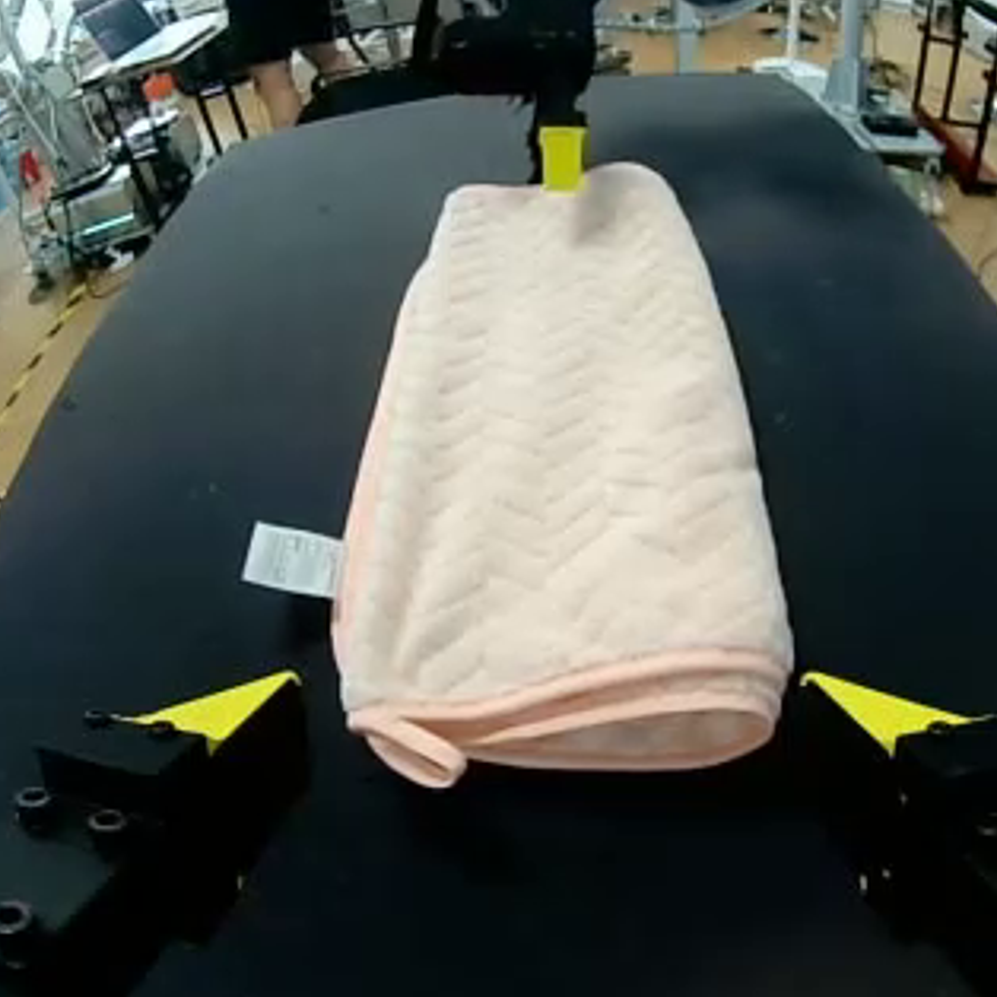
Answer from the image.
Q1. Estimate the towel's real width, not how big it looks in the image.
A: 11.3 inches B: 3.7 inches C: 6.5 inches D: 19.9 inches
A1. C

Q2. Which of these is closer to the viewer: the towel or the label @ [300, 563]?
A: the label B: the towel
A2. B

